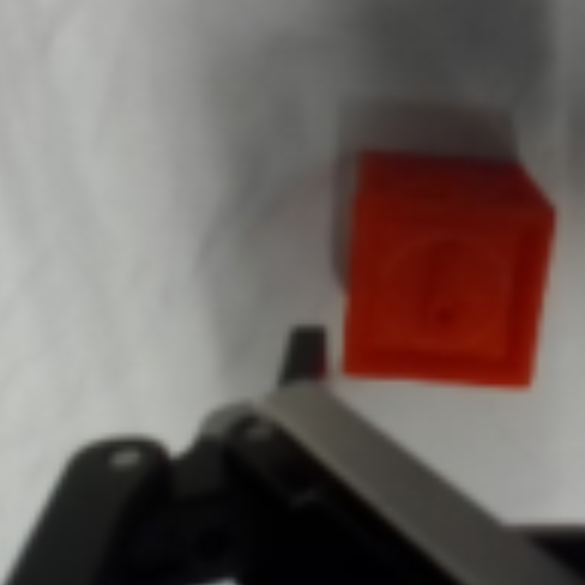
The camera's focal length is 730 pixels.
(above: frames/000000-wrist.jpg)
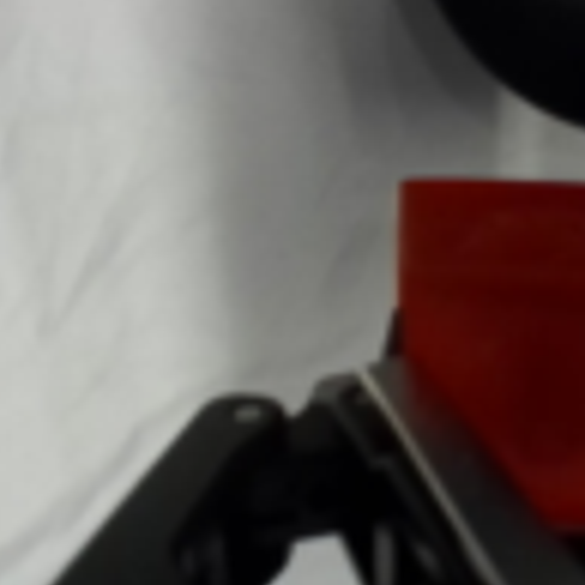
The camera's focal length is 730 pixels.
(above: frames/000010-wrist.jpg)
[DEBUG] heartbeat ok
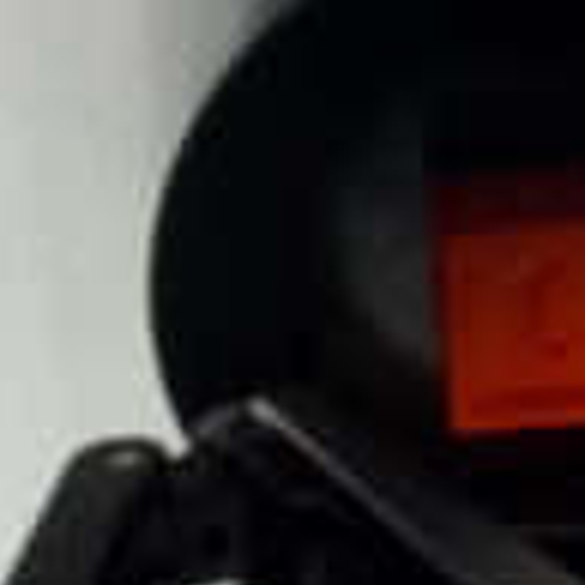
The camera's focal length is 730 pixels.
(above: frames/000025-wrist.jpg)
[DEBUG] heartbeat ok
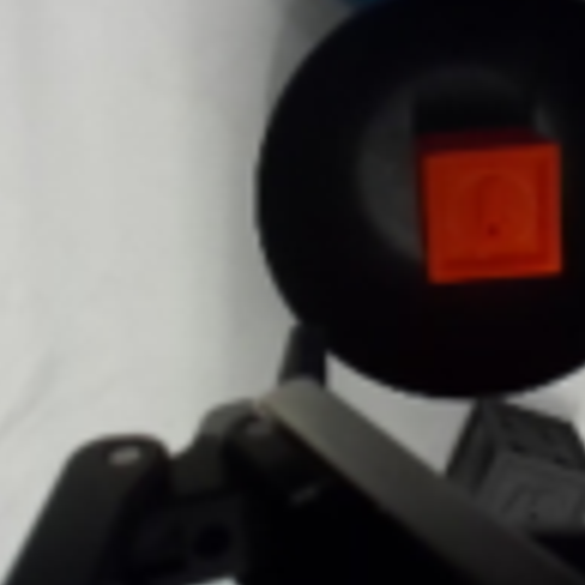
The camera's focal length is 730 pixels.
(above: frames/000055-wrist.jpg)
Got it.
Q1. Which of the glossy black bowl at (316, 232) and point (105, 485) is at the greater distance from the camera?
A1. the glossy black bowl at (316, 232)

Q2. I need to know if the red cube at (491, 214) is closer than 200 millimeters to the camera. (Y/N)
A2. N

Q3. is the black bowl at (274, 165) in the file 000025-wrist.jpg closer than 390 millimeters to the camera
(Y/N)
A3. Y

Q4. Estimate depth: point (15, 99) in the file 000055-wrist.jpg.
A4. roughly 344 millimeters

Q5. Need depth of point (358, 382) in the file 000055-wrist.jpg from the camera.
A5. roughly 379 millimeters

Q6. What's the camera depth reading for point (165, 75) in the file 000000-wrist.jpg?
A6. roughly 235 millimeters

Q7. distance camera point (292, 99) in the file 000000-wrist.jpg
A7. roughly 233 millimeters

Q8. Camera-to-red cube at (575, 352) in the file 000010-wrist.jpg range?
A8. roughly 109 millimeters

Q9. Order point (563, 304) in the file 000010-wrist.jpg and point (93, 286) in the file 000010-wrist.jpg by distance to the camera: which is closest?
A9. point (563, 304) in the file 000010-wrist.jpg

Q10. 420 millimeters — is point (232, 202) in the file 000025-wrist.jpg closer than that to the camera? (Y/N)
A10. Y

